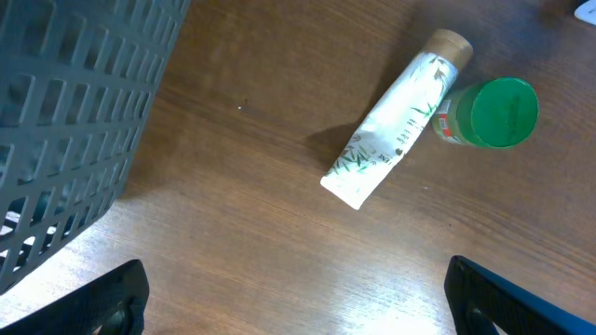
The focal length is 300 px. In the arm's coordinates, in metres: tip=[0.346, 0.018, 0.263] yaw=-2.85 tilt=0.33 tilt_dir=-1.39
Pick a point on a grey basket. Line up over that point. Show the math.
Grey basket: at (86, 47)
Where the gripper would land: (289, 167)
Error right in the picture ≈ -0.121 m
Error up in the picture ≈ 0.093 m
Picture right, in the arm's axes = (cos(yaw), sin(yaw)) = (cos(-2.85), sin(-2.85)) = (-0.958, -0.287)
Picture up, in the arm's axes = (-sin(yaw), cos(yaw)) = (0.287, -0.958)
Move = error right × picture right + error up × picture up = -0.121 × (-0.958, -0.287) + 0.093 × (0.287, -0.958) = (0.143, -0.054) m
New position = tip + move = (0.346, 0.018) + (0.143, -0.054) = (0.489, -0.036) m
Distance to move = √(0.143² + (-0.054)²) = 0.153 m
Lined up already (within 0.02 m)? 0.153 ≥ 0.02, so no
